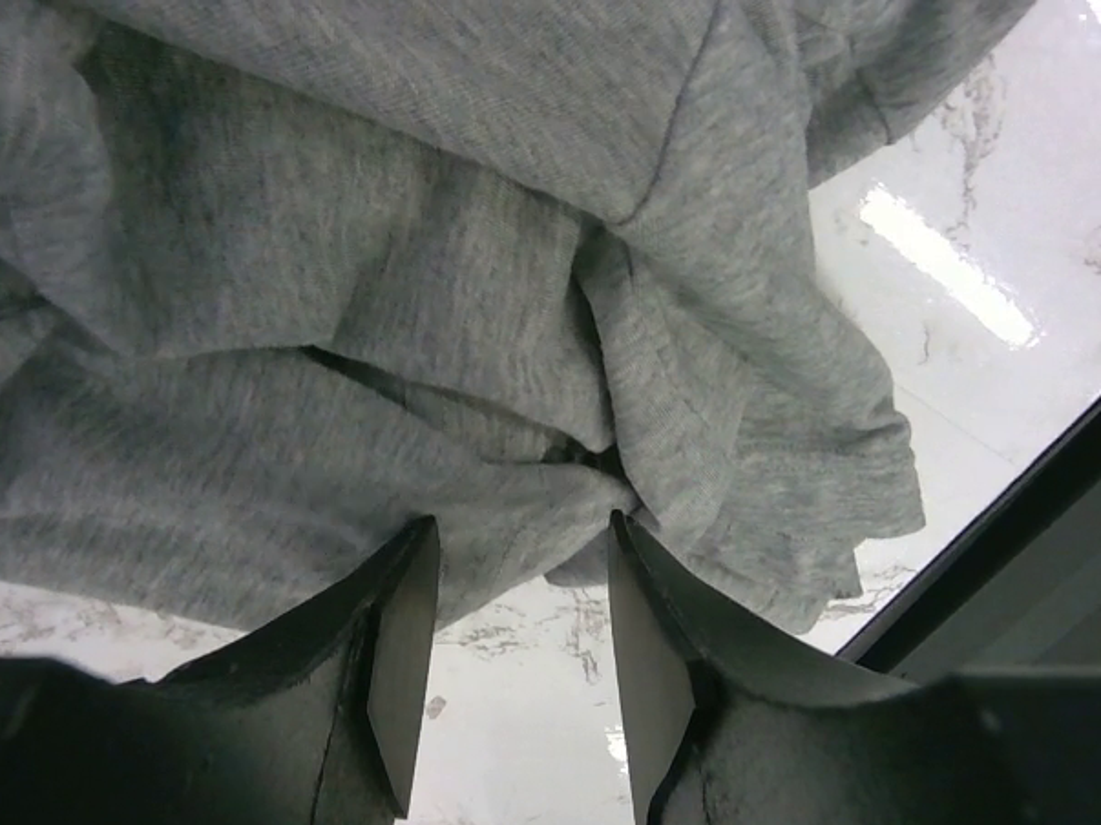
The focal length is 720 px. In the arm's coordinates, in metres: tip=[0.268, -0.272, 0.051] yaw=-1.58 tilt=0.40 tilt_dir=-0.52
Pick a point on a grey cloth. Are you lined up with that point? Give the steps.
Grey cloth: pixel (294, 269)
Where the gripper would land: (517, 524)
Offset right in the image ≈ -0.036 m
Offset up in the image ≈ 0.060 m
Image right, in the arm's axes = (cos(yaw), sin(yaw)) = (cos(-1.58), sin(-1.58)) = (-0.009, -1.000)
Image up, in the arm's axes = (-sin(yaw), cos(yaw)) = (1.000, -0.009)
Move = offset right * image right + offset up * image up = -0.036 * (-0.009, -1.000) + 0.060 * (1.000, -0.009) = (0.060, 0.035) m
Target = tip + move = (0.268, -0.272) + (0.060, 0.035) = (0.328, -0.237) m
Length of the move = sqrt(0.060^2 + 0.035^2) = 0.069 m
Lined up (within 0.02 m)? 0.069 >= 0.02, so no
